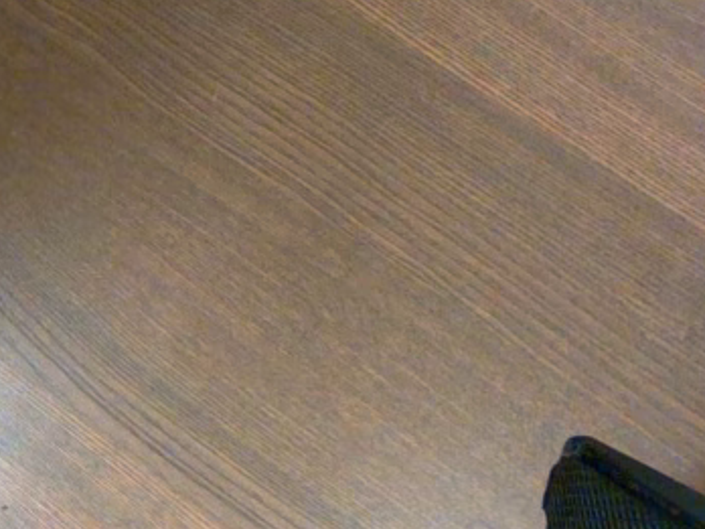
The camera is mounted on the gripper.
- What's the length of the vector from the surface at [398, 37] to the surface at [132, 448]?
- 0.277 meters
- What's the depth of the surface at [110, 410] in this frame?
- 0.364 meters
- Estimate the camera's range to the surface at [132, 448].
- 0.364 meters
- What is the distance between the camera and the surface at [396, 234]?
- 0.371 meters
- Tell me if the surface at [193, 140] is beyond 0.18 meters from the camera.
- yes
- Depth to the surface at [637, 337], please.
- 0.374 meters
